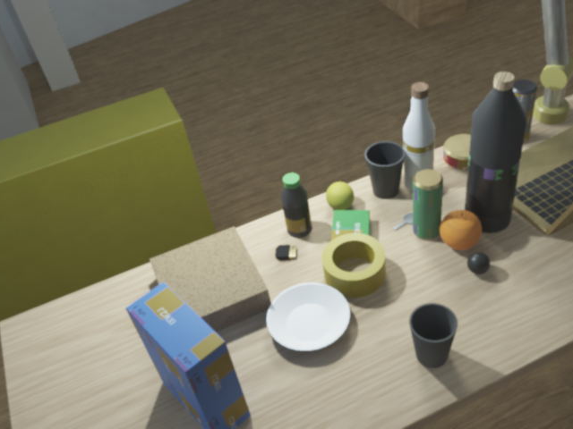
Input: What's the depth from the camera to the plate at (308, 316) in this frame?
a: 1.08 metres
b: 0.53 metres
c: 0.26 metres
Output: a
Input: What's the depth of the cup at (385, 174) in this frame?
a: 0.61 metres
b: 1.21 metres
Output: b
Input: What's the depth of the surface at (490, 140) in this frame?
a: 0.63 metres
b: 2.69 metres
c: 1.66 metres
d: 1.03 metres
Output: d
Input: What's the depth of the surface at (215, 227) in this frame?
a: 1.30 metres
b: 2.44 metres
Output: b
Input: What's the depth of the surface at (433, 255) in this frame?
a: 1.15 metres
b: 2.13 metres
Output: a
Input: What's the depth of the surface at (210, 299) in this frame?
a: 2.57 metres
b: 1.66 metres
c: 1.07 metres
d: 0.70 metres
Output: c
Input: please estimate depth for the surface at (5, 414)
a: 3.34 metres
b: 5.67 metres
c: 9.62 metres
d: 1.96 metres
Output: d
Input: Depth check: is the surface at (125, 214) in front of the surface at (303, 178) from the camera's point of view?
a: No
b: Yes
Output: b
